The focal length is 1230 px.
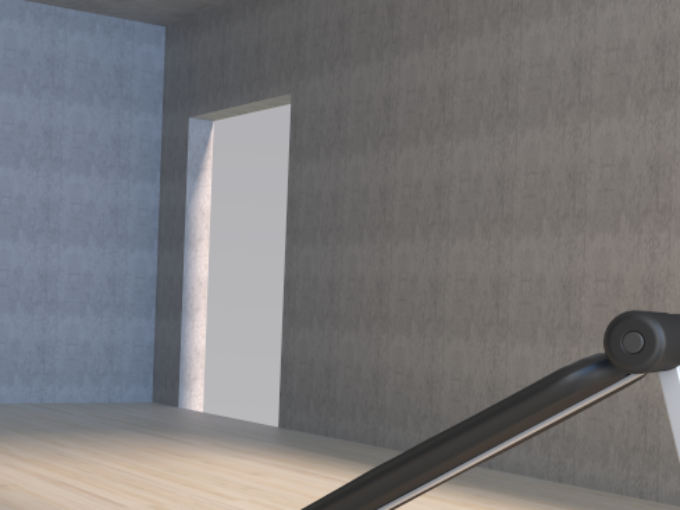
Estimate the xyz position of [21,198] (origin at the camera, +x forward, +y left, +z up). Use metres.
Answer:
(8.74, 2.19, 0.38)

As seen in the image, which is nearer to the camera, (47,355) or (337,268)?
(337,268)

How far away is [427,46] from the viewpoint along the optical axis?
6.53m

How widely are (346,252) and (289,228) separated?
676 mm

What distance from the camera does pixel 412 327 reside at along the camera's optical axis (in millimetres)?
6486

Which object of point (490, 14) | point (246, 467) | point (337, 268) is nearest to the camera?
point (246, 467)

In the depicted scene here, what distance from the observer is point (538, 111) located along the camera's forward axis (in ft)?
18.8

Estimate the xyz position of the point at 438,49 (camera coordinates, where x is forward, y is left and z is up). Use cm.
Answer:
(644, -51, 106)

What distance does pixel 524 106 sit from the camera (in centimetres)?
583

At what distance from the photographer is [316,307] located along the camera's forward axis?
732 centimetres

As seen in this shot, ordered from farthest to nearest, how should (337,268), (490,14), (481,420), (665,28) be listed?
(337,268) → (490,14) → (665,28) → (481,420)

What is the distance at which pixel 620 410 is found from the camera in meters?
5.16

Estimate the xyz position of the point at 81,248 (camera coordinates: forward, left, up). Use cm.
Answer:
(896, 183, 4)

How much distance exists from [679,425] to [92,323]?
7638 millimetres

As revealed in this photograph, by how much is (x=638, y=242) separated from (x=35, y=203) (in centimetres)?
497

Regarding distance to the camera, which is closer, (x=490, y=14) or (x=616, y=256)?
(x=616, y=256)

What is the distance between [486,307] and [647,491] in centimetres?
134

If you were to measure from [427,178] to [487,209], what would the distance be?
1.75ft

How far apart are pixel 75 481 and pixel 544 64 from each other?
2.79 meters

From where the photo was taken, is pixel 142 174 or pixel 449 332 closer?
pixel 449 332

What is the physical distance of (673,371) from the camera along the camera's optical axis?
1.70 m

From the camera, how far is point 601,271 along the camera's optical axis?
5320mm

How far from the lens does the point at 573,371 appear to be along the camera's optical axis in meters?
1.63
